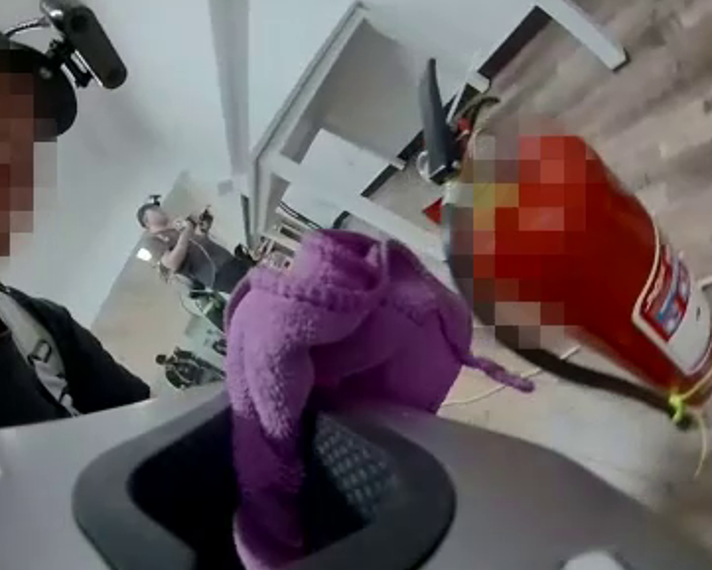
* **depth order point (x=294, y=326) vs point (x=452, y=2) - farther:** Point (x=452, y=2).
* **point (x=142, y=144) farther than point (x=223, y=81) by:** 1228 millimetres.
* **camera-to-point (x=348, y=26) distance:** 992 millimetres.
